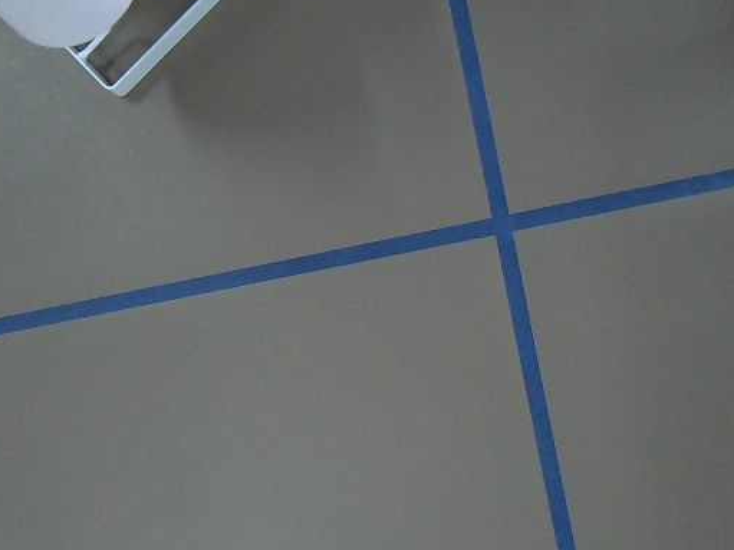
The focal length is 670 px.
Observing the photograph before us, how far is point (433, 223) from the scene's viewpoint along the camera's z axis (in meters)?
0.379

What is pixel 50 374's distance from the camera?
403 mm

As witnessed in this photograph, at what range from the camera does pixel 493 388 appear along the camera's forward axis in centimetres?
37.2

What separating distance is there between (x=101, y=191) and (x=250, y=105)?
0.335ft

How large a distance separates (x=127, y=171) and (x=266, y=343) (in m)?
0.131

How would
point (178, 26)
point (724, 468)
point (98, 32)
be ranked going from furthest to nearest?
point (178, 26) > point (724, 468) > point (98, 32)

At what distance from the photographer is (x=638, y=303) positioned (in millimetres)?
364

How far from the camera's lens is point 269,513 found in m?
0.385

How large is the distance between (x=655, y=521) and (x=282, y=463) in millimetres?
212

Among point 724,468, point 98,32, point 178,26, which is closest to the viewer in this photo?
point 98,32

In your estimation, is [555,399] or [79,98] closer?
[555,399]

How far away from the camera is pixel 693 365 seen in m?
0.360

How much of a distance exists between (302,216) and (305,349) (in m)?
0.077

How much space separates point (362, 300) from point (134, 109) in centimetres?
17.5

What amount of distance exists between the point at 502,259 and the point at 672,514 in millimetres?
170

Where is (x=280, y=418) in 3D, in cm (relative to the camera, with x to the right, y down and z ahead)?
(-5.0, 8.3, 38.6)

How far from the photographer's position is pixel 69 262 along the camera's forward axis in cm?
40.4

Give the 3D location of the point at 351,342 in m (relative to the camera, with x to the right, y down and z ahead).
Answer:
(-0.009, 0.039, 0.382)

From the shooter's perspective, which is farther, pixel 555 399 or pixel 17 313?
pixel 17 313

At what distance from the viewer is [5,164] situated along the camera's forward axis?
41.0 centimetres

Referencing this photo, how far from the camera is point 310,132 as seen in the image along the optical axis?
389 mm

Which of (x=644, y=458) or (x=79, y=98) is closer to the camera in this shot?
(x=644, y=458)

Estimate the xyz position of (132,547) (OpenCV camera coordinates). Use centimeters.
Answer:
(-13.8, 16.1, 39.3)
